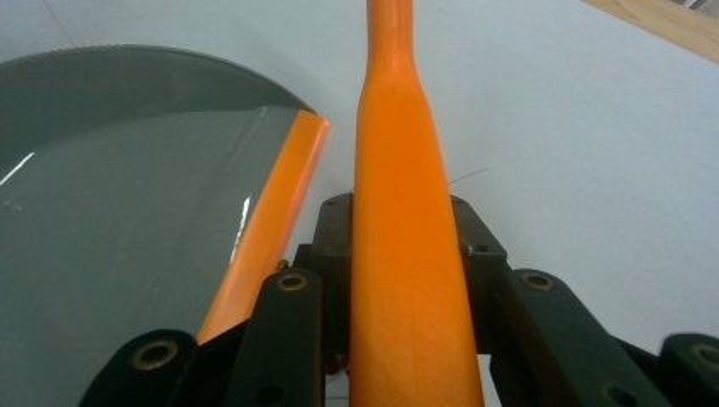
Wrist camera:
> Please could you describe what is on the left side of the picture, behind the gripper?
It is a smooth, shiny grey object with a curved edge, like a dish or pan.
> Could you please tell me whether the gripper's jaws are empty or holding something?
Holding something
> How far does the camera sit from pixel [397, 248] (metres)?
0.078
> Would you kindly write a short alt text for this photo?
A black gripper holds an orange object above a pale surface, beside a rounded grey item with an orange strip.
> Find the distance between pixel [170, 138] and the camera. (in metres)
0.186
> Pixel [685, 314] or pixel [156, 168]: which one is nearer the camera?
pixel [685, 314]
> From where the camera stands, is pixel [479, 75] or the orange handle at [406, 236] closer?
orange handle at [406, 236]
